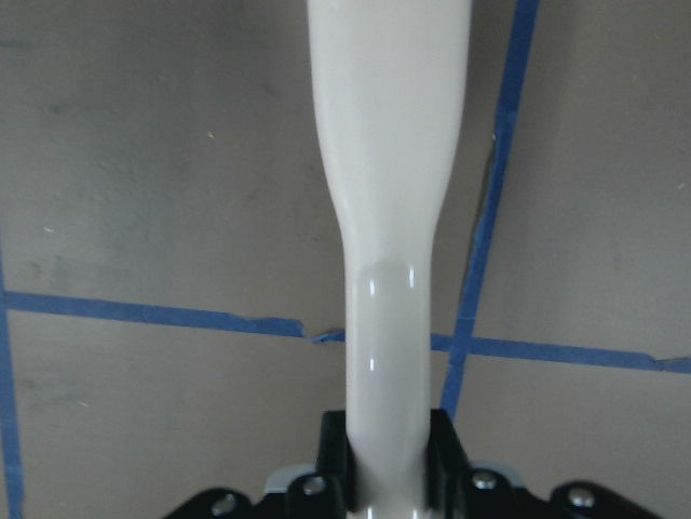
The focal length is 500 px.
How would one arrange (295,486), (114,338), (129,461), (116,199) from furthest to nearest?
(129,461) → (114,338) → (116,199) → (295,486)

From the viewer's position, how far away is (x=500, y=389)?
27.6cm

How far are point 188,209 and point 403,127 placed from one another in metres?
0.139

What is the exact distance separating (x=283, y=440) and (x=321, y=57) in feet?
0.711

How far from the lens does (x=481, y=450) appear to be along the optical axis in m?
0.288

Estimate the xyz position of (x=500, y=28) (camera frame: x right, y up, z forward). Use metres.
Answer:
(0.067, 0.102, 0.219)

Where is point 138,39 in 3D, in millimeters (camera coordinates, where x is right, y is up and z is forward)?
(-91, 96, 217)

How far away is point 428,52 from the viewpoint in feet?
0.435

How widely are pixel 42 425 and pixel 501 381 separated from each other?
0.253 m

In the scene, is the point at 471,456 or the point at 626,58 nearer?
the point at 626,58

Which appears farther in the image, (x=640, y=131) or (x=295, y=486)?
(x=640, y=131)

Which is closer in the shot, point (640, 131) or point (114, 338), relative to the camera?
point (640, 131)

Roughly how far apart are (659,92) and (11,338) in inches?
13.41

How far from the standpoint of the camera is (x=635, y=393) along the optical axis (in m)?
0.280

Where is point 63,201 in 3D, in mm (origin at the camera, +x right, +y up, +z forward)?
(-135, 28, 238)

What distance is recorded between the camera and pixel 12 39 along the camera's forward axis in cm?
21.6

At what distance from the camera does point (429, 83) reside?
0.442 ft

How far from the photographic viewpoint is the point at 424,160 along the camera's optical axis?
140 mm

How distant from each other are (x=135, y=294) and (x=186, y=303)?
0.084 ft

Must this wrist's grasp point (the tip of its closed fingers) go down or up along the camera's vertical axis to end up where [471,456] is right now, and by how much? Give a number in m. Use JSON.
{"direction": "down", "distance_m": 0.055}

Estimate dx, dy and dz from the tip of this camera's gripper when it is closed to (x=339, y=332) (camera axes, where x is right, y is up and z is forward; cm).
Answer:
(-1.6, 2.0, 10.3)

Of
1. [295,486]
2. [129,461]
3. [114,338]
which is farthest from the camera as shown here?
[129,461]

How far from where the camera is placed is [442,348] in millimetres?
267

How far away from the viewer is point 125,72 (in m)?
0.221

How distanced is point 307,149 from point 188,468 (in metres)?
0.192

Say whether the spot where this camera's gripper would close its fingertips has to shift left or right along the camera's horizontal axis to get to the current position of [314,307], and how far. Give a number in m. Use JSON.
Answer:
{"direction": "left", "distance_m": 0.029}

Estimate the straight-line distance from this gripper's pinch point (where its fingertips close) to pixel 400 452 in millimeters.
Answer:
23
